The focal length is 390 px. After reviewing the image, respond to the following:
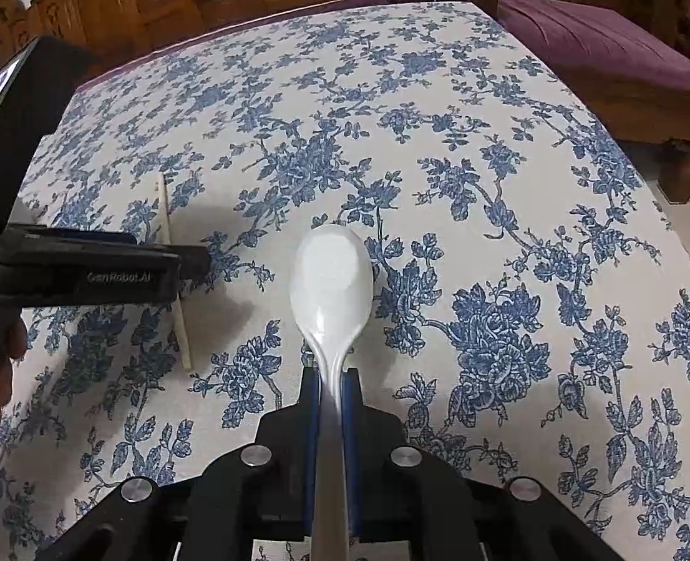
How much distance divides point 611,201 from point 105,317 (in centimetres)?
33.2

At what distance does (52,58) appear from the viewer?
3.56 inches

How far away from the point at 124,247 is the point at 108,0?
1.492 meters

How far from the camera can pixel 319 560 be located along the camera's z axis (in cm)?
7.2

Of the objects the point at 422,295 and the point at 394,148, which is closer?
the point at 422,295

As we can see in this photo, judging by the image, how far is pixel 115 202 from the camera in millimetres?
286

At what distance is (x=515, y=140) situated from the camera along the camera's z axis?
24.7 centimetres

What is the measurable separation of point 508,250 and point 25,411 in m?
0.313

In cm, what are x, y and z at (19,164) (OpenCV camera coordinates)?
(-11.3, -4.1, 9.3)

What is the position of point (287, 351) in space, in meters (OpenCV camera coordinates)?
(-0.027, 0.033, 0.178)

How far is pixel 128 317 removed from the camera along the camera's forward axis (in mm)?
206

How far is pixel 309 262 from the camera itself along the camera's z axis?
14.1 cm

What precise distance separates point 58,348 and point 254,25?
41.94 inches

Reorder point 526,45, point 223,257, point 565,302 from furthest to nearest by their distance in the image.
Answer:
point 526,45, point 223,257, point 565,302

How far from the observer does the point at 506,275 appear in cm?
18.3

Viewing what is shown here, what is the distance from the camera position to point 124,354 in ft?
0.626

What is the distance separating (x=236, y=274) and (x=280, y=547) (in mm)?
145

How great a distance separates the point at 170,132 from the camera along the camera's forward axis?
0.342 meters

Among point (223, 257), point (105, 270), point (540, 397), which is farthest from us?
point (223, 257)

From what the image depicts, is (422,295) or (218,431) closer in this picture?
(218,431)

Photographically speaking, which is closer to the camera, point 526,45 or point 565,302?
point 565,302

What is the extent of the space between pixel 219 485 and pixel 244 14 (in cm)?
133.1

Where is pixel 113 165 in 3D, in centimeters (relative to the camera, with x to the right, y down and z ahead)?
(-23.4, -11.8, 32.7)
